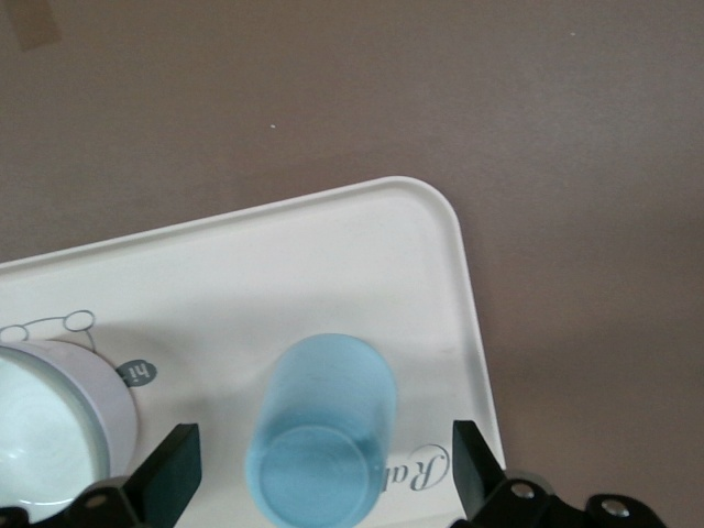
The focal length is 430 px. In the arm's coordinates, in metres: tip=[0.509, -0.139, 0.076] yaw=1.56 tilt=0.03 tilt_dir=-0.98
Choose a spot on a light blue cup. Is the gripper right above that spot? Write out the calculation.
Light blue cup: pixel (323, 431)
Spot straight below the gripper: (328, 429)
Error right in the picture ≈ 0.000 m
Error up in the picture ≈ 0.005 m
Picture right, in the arm's axes = (cos(yaw), sin(yaw)) = (cos(1.56), sin(1.56)) = (0.011, 1.000)
Picture up, in the arm's axes = (-sin(yaw), cos(yaw)) = (-1.000, 0.011)
Move = error right · picture right + error up · picture up = 0.000 · (0.011, 1.000) + 0.005 · (-1.000, 0.011) = (-0.005, 0.000) m
Target = tip + move = (0.509, -0.139) + (-0.005, 0.000) = (0.504, -0.139) m
Distance to move = √((-0.005)² + 0.000²) = 0.005 m
Lined up (within 0.02 m)? 0.005 < 0.02, so yes
